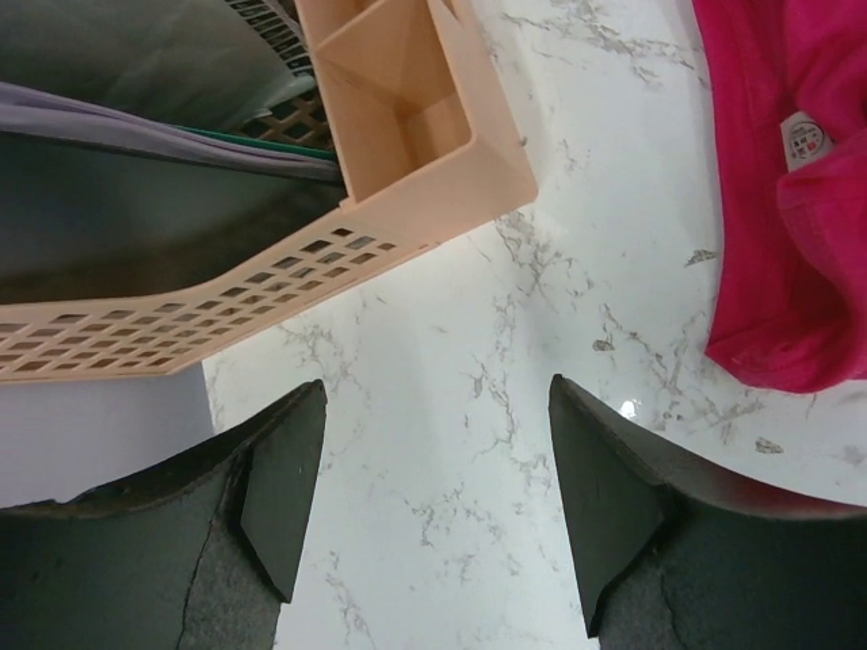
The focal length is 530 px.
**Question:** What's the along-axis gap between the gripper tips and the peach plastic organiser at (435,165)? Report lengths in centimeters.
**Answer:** 10.8

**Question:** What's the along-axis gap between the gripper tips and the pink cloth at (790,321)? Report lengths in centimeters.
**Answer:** 6.3

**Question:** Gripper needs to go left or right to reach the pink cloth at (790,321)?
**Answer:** right

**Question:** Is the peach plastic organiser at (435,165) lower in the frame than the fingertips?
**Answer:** no

